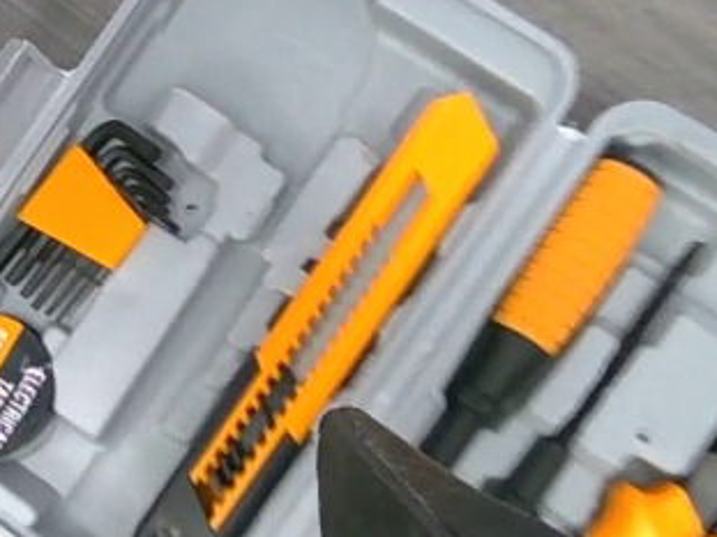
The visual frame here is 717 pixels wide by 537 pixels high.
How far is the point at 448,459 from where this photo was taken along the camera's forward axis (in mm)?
281

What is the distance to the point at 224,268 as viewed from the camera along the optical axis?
0.290 m

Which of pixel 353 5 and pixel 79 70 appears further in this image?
pixel 353 5

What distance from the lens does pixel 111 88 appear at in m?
0.295

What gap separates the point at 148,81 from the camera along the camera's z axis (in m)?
0.300

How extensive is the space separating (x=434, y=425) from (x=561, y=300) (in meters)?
0.047

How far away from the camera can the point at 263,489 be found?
0.276 meters

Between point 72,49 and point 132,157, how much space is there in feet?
0.164

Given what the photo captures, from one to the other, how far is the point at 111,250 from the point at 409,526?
0.196 meters

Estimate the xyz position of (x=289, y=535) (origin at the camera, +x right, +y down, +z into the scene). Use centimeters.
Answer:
(-1.9, 7.3, 27.4)

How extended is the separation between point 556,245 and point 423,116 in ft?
0.163

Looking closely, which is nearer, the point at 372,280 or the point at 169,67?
the point at 372,280

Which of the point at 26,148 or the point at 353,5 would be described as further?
the point at 353,5

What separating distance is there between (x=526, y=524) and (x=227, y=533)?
186mm

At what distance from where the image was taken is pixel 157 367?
28.5cm

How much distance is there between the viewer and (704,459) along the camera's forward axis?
0.926 feet

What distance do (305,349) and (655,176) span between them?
10.6cm

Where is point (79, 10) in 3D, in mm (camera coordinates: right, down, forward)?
(-88, -82, 309)

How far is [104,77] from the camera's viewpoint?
0.289m

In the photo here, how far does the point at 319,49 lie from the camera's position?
1.000ft

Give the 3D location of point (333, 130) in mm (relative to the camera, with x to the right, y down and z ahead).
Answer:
(-9, -41, 302)
